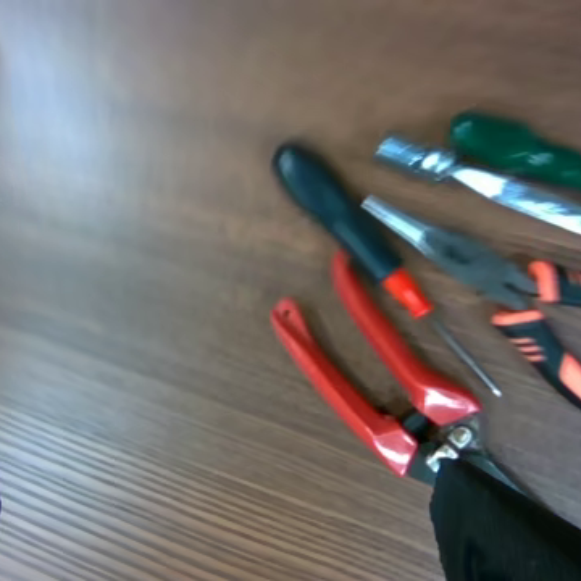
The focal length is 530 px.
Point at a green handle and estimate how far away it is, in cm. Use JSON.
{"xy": [493, 139], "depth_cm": 21.4}
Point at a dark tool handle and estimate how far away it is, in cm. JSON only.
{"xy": [525, 328], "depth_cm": 21.8}
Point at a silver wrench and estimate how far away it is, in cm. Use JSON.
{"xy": [431, 162], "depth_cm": 22.5}
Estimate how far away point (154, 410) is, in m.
0.28
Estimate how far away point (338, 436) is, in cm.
25.5
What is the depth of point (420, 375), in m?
0.23
